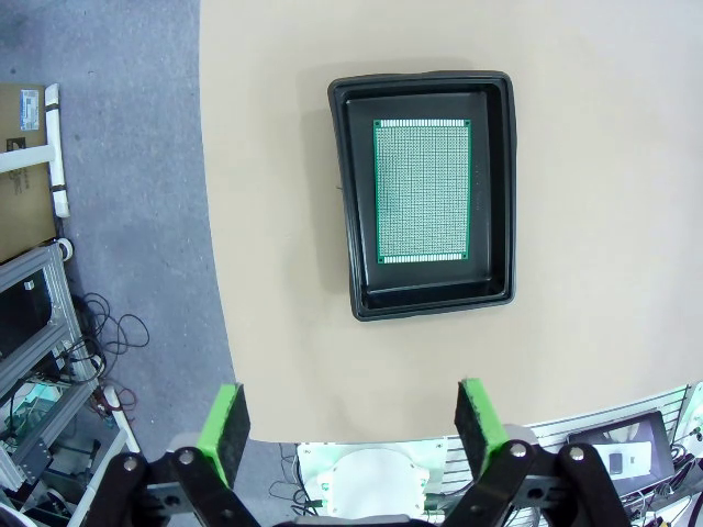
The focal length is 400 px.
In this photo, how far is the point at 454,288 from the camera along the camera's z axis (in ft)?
1.101

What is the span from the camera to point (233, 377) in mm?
1397

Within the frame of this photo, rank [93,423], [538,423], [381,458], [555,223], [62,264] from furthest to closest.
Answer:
1. [93,423]
2. [62,264]
3. [381,458]
4. [538,423]
5. [555,223]

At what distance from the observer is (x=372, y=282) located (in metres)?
0.341

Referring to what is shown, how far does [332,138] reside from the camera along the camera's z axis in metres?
0.303

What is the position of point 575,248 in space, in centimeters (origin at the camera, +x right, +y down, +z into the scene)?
(21.3, -1.9, 33.7)

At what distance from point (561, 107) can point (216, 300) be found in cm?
120.6

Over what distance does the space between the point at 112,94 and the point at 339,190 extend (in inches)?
45.44

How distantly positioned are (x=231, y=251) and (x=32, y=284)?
1.174 metres

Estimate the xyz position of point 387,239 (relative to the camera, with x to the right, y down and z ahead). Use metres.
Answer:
(0.029, -0.024, 0.329)

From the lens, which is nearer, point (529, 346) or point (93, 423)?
point (529, 346)

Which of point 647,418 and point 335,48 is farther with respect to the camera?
point 647,418

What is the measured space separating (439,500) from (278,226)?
573 millimetres

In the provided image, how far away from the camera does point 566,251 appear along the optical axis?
33.8cm

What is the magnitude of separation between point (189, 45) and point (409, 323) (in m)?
1.098

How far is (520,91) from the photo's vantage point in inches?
11.36

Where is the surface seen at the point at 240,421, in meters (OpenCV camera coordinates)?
(-0.039, 0.054, 0.128)

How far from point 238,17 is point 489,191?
253 millimetres

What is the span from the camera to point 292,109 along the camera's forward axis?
0.294 metres

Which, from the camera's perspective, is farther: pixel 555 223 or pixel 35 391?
pixel 35 391

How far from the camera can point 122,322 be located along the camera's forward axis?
1327 mm

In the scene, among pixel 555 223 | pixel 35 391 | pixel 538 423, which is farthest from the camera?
pixel 35 391

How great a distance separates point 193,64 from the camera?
3.310ft
